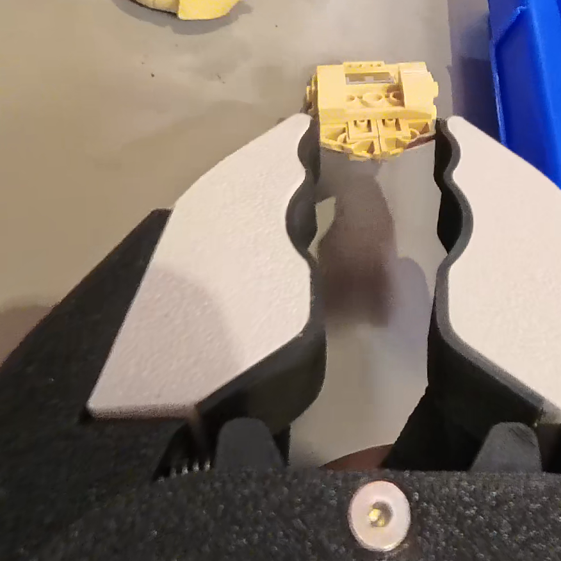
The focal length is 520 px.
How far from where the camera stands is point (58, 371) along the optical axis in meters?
0.077

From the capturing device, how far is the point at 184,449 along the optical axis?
7.2 centimetres

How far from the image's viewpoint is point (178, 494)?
2.37 inches

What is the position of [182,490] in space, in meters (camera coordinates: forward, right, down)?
(0.060, -0.008, 0.019)

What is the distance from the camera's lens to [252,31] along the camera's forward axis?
19.2 centimetres

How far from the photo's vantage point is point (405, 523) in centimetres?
5.6

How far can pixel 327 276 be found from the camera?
172 mm

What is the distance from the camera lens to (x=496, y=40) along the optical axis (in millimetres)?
172

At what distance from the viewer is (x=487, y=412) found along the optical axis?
0.072 meters

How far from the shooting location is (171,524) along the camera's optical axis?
0.059 meters
